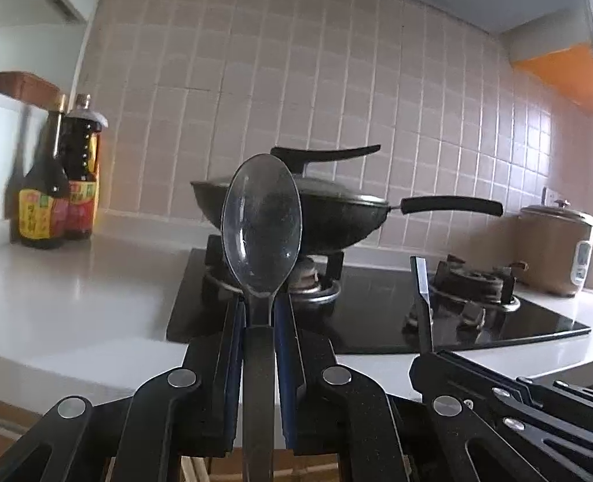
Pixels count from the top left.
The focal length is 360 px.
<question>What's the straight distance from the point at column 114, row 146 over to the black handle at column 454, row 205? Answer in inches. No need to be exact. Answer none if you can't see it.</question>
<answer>~28 inches</answer>
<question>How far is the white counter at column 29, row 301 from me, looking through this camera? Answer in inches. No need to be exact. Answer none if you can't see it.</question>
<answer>~12 inches</answer>
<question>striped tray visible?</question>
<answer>no</answer>
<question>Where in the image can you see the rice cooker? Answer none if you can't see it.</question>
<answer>column 556, row 243</answer>
